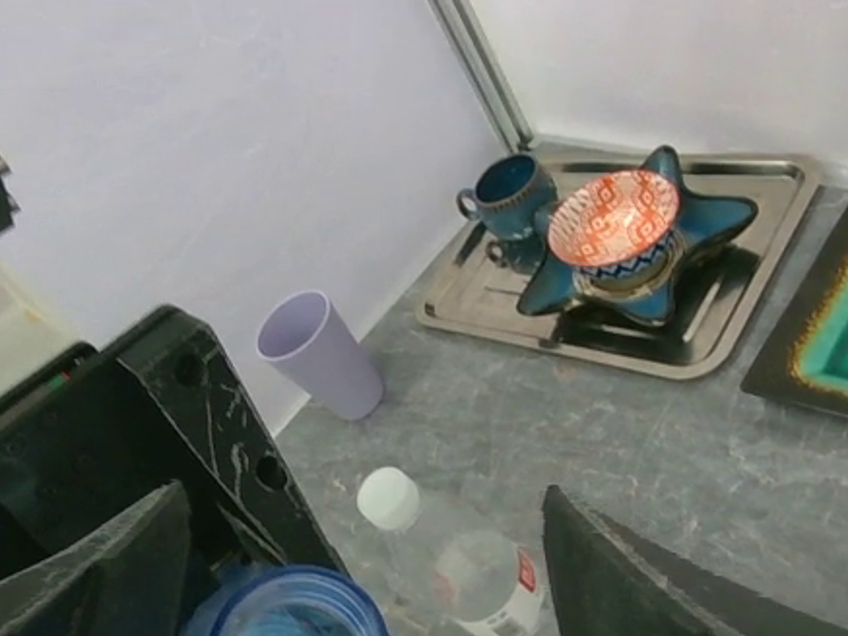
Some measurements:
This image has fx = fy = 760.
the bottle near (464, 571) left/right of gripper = right
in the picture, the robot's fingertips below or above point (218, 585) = above
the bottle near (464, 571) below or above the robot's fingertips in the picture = below
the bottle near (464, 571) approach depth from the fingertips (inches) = 5.4
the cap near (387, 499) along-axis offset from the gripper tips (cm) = 14.6
